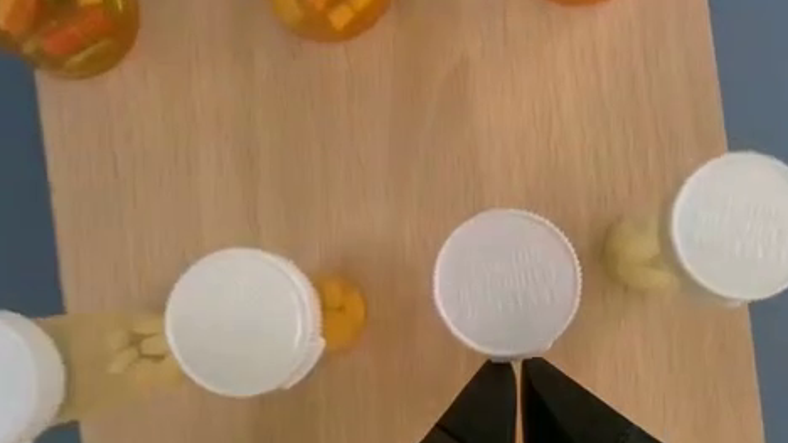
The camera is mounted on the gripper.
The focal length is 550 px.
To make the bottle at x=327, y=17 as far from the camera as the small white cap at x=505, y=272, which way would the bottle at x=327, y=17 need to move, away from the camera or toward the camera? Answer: Toward the camera.
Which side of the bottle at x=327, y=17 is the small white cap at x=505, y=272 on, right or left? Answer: Right.
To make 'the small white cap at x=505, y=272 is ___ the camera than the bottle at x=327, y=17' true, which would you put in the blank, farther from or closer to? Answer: Closer to.
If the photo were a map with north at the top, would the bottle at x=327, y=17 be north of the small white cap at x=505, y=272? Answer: Yes.
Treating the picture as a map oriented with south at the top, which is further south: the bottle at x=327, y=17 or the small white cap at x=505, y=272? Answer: The bottle.
